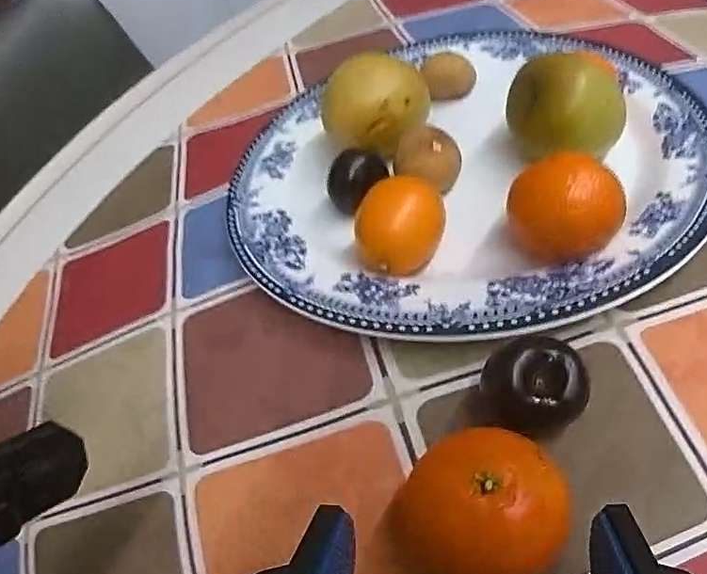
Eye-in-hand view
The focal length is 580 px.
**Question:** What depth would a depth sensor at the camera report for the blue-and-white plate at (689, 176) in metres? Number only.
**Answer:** 0.196

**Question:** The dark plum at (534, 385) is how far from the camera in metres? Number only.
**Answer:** 0.143

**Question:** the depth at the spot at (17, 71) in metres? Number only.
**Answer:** 0.651

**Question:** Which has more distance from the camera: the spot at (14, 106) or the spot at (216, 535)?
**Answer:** spot at (14, 106)

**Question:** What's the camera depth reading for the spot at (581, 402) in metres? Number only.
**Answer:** 0.142

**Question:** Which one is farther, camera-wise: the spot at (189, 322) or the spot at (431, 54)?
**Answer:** spot at (431, 54)

